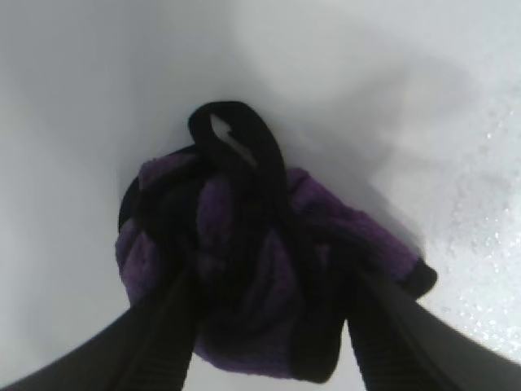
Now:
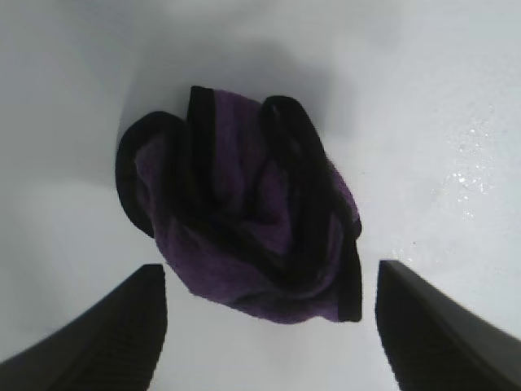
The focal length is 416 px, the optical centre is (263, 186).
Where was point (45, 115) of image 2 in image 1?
out of view
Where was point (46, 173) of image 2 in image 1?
out of view
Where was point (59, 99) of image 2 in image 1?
out of view
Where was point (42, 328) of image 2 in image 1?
out of view
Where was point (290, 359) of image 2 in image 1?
out of view
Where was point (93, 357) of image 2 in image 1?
on the gripper
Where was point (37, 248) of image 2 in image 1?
out of view
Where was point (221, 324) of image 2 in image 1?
hidden
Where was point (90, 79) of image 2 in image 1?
out of view
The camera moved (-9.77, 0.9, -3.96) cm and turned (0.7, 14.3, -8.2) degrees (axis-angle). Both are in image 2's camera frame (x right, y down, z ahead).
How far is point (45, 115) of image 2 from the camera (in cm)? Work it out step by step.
Same point in image 1: out of view, so can't triangulate
Depth ~ 18.0 cm
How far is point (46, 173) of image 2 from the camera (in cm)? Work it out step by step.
Same point in image 1: out of view, so can't triangulate
Depth ~ 18.8 cm
